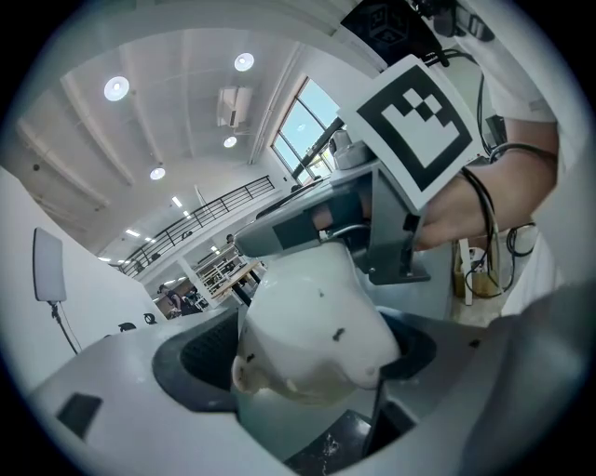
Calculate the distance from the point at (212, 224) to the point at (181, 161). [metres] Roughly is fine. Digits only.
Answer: 3.2
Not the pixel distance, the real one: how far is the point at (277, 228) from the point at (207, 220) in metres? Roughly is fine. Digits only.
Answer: 6.0
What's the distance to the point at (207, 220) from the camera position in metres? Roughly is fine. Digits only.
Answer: 4.9
